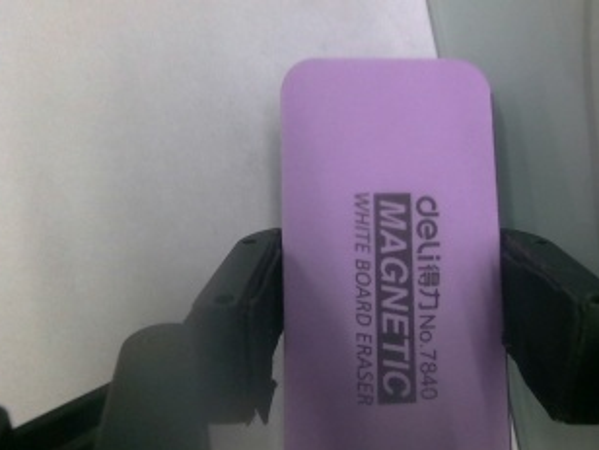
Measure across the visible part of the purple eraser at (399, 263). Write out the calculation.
Actual size ≈ 4.2 cm
Edges: (285, 265), (499, 263)
Apparent size = √((499 − 285)² + (265 − 263)²) = 214 px
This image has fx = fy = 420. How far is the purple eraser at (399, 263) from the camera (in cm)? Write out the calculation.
Distance from the camera = focal length × actual size ÷ apparent size = 420 × 4.2 ÷ 214 = 8.2 cm
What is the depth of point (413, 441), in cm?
7.9
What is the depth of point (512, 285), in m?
0.081
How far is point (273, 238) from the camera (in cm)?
8.7
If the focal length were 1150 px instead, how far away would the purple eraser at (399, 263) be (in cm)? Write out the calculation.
Distance from the camera = focal length × actual size ÷ apparent size = 1150 × 4.2 ÷ 214 = 22.6 cm
